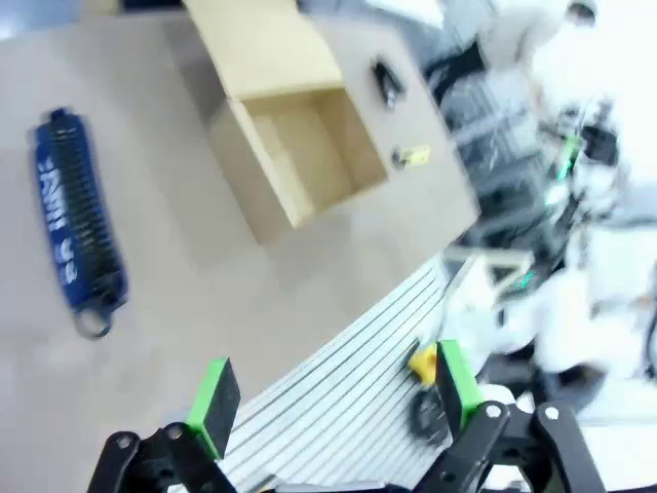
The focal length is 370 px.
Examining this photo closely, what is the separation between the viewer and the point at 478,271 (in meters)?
1.347

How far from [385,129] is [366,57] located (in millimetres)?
203

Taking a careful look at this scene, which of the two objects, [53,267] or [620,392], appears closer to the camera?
[53,267]

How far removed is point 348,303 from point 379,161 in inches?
9.60

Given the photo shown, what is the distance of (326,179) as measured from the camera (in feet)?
2.084

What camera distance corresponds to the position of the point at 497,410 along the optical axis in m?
0.090

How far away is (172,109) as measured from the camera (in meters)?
0.467

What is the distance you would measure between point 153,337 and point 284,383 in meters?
0.320

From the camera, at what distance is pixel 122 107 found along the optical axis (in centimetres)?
41.7

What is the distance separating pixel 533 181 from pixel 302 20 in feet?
6.774

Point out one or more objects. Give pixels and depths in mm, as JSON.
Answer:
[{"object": "box", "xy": [293, 155], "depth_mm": 596}, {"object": "pouch", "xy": [77, 227], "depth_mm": 299}]

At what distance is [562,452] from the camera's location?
0.069 metres

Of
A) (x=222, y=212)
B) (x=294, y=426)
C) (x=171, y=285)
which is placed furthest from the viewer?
(x=294, y=426)

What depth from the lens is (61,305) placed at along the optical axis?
330 millimetres

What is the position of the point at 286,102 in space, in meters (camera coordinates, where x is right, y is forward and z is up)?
(-0.067, 0.555, 0.236)

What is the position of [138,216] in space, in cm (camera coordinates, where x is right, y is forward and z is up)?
(-23.3, 41.3, 4.3)

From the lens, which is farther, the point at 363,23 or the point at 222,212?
the point at 363,23

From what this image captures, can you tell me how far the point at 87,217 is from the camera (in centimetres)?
30.7
